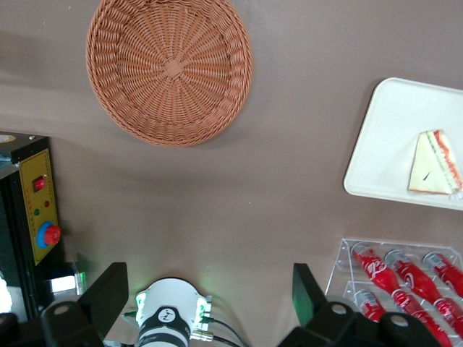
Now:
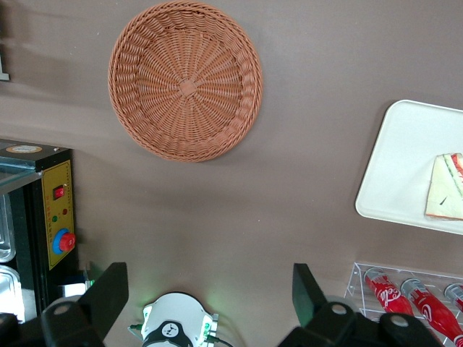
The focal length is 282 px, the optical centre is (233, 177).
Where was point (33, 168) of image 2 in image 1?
[9, 159]
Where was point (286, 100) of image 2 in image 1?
[276, 79]
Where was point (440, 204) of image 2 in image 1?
[424, 179]
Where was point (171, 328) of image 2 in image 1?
[168, 313]
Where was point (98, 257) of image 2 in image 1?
[85, 248]
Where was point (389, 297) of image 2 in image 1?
[376, 269]
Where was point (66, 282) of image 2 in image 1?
[53, 276]
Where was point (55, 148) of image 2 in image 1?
[30, 136]
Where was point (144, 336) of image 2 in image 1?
[140, 323]
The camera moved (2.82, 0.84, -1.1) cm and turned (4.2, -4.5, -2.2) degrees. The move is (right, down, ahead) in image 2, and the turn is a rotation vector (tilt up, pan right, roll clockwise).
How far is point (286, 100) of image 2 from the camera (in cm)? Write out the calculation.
Same point in image 1: (276, 79)
Lens distortion: small
Corrected for the turn = (276, 79) rotated by (-4.2, 4.5, 2.2) degrees = (301, 102)
Parallax in x = 301 − 286 = 15 px
Pixels from centre = 301 − 233 = 68 px
Depth = (focal length × move right − pixels from centre × move ahead) ÷ parallax = (282 × 2.82 − 68 × (-1.1)) ÷ 15 = (795.24 − (-74.8)) ÷ 15 = 870.04 ÷ 15 = 58.0 cm
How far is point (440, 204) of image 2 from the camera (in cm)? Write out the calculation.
Same point in image 1: (424, 179)
Lens distortion: small
Corrected for the turn = (424, 179) rotated by (-4.2, 4.5, 2.2) degrees = (458, 209)
Parallax in x = 458 − 440 = 18 px
Pixels from centre = 458 − 233 = 225 px
Depth = (focal length × move right − pixels from centre × move ahead) ÷ parallax = (282 × 2.82 − 225 × (-1.1)) ÷ 18 = (795.24 − (-247.5)) ÷ 18 = 1042.74 ÷ 18 = 57.9 cm
